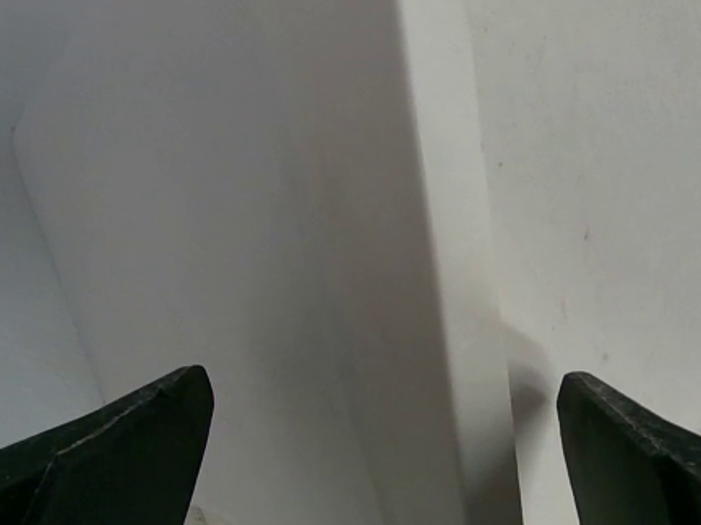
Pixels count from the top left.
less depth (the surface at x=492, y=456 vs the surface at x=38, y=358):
the surface at x=492, y=456
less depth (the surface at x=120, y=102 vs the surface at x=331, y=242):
the surface at x=331, y=242
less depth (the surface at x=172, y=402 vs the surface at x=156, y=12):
the surface at x=172, y=402
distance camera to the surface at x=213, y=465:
195 millimetres
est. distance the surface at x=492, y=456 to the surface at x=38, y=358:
262 millimetres
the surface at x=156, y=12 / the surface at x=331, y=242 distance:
76 millimetres
